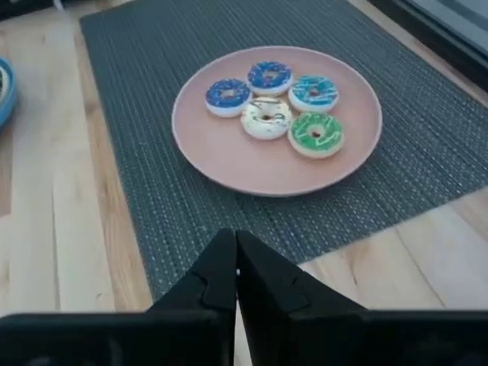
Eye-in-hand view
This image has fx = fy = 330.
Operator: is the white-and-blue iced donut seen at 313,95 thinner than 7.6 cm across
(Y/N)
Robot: Y.
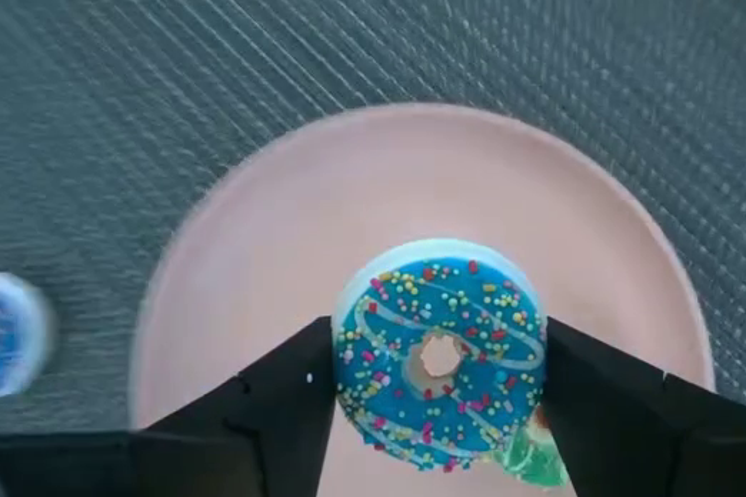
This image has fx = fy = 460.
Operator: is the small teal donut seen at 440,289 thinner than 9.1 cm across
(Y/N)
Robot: Y.
